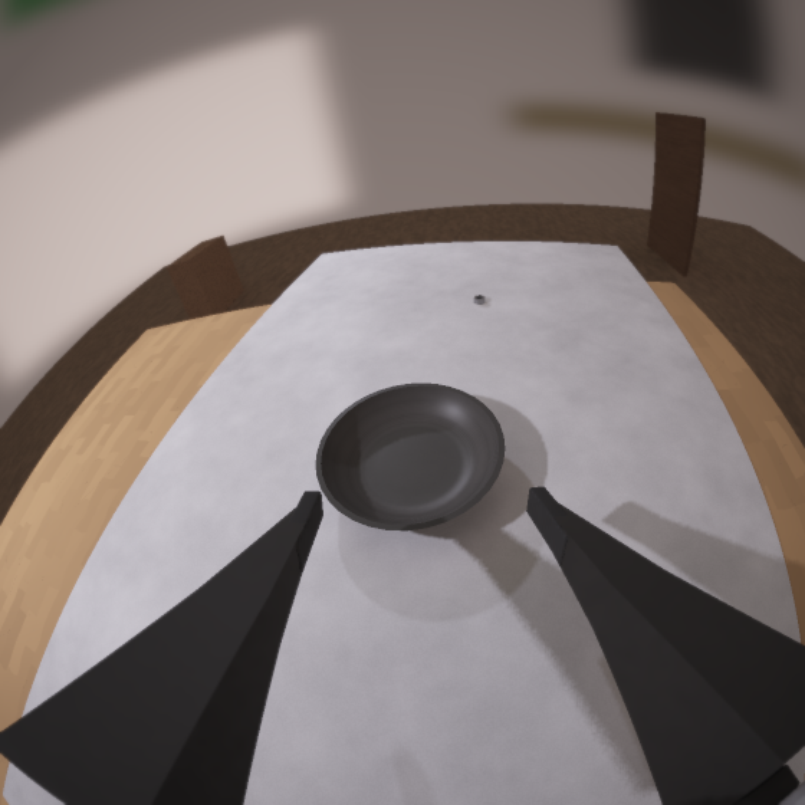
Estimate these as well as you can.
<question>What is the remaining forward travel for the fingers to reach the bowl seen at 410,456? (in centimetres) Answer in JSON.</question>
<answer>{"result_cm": 6.7}</answer>
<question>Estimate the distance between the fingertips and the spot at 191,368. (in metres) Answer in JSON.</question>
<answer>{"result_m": 0.298}</answer>
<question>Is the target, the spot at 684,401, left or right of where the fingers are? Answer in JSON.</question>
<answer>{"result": "right"}</answer>
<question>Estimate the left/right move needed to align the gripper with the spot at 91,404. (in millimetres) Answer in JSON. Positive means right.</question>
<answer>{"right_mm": -361}</answer>
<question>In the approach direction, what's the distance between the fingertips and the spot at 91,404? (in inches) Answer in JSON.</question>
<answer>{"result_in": 7.6}</answer>
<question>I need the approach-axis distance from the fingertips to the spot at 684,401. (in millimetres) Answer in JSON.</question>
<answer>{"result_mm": 69}</answer>
